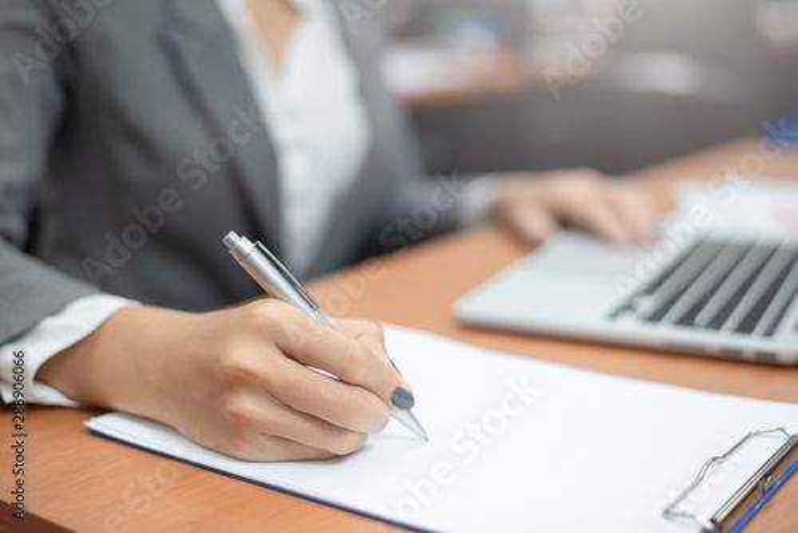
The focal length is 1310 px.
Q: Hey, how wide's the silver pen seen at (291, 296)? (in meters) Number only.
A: 0.010
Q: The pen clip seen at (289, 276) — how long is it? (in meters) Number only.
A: 0.039
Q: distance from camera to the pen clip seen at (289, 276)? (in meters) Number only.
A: 0.563
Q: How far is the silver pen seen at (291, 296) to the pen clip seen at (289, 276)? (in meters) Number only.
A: 0.009
